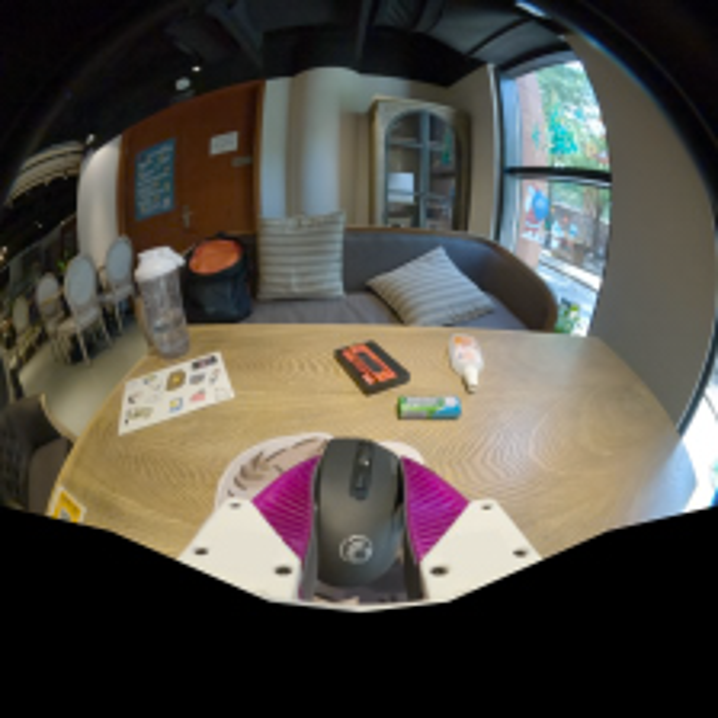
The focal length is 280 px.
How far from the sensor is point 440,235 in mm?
1360

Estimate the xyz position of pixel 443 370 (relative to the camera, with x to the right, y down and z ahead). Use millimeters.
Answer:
(146, 21, 471)

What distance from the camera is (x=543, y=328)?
1062mm

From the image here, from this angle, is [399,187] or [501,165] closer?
[501,165]

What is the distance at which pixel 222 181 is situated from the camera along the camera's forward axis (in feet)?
6.964

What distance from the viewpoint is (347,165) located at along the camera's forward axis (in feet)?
6.911

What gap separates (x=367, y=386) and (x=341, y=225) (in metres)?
1.096

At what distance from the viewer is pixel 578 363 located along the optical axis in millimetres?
495

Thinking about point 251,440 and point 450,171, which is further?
point 450,171

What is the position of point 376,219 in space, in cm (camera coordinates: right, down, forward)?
(14.2, -114.5, 212.6)

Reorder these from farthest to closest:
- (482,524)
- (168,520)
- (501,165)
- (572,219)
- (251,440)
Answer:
(501,165) > (572,219) > (251,440) > (168,520) > (482,524)

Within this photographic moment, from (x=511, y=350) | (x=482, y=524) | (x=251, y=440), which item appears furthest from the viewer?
(x=511, y=350)

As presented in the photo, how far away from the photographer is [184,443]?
31.1 centimetres

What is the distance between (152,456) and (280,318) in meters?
0.930

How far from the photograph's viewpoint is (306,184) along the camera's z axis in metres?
2.101

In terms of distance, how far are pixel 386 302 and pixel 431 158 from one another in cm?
162.1

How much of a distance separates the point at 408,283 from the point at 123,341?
282.5 centimetres

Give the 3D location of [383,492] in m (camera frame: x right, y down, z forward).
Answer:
(0.012, 0.066, 0.126)

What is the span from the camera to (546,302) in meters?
1.036

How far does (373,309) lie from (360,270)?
0.265 metres

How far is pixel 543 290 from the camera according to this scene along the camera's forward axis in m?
1.049

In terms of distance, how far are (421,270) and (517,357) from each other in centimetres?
86.2
